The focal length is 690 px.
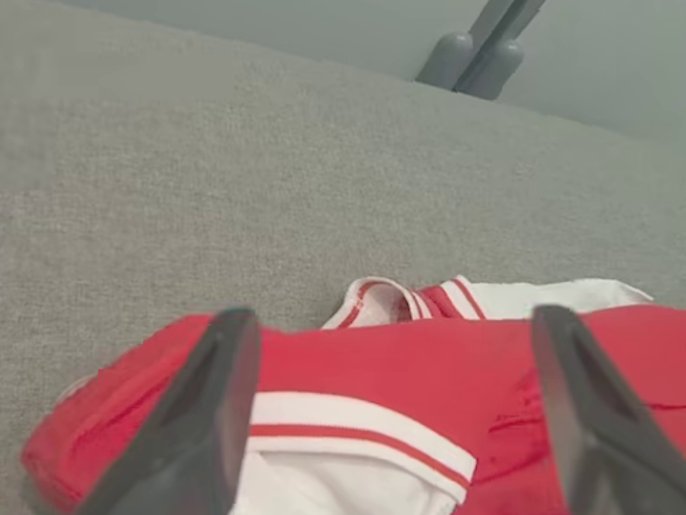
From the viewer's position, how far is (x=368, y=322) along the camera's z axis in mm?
280

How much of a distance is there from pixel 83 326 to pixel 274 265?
82 mm

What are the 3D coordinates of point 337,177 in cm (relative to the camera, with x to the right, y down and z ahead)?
(-0.2, -4.0, 35.5)

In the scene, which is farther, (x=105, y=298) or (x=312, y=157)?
(x=312, y=157)

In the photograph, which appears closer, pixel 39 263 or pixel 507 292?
pixel 39 263

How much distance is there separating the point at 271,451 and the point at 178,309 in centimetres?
9.0

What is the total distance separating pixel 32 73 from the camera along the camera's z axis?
328 millimetres

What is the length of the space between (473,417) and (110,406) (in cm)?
12.3

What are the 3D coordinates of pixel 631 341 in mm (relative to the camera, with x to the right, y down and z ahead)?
(137, 40, 314)

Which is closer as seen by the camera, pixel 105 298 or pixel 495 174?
pixel 105 298

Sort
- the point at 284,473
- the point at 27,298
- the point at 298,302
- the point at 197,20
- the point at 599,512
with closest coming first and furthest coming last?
the point at 599,512, the point at 284,473, the point at 27,298, the point at 298,302, the point at 197,20

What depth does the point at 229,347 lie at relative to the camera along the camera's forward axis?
3.72 inches

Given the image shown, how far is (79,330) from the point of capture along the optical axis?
25.9 cm

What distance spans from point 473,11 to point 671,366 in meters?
0.506

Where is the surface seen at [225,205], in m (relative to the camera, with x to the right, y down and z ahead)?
(-0.052, -0.023, 0.317)

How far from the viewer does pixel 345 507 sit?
21.5 centimetres

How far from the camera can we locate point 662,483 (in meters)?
0.067

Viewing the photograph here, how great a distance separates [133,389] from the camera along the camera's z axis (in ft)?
0.626

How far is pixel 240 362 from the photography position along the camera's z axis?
94 millimetres

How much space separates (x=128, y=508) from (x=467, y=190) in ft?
1.106

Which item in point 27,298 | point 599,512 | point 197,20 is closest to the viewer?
point 599,512

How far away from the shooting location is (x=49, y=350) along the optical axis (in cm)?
25.1
